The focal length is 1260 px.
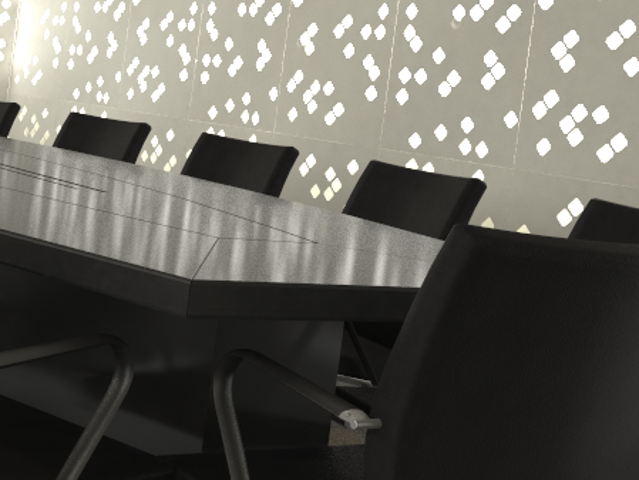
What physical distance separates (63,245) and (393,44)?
2.99m

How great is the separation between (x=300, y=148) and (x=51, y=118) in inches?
79.7

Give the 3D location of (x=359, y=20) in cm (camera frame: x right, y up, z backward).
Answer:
(14, 77, -445)

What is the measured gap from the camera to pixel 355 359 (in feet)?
8.37

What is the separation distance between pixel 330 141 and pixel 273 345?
2.77 metres

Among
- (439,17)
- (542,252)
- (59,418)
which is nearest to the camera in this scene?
(542,252)

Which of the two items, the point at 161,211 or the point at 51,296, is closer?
the point at 51,296

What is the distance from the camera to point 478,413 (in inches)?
52.5

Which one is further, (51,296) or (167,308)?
(51,296)

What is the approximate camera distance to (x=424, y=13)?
4.18 metres

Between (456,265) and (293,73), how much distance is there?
353cm

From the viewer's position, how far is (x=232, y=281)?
4.43 feet

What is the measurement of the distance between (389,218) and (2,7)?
4255 millimetres

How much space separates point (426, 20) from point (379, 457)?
3.03 metres

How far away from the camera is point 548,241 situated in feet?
4.22

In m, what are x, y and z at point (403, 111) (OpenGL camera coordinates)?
(0.28, 0.43, -4.27)

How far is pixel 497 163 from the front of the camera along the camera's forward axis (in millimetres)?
3946

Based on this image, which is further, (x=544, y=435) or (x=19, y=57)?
(x=19, y=57)

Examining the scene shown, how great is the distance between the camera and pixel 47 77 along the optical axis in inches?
246

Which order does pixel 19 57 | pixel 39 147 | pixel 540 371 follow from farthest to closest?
1. pixel 19 57
2. pixel 39 147
3. pixel 540 371

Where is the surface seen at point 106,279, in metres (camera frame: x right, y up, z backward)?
(-0.24, -0.04, -1.39)

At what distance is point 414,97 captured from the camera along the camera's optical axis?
4.23 meters

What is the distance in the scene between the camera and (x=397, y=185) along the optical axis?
113 inches
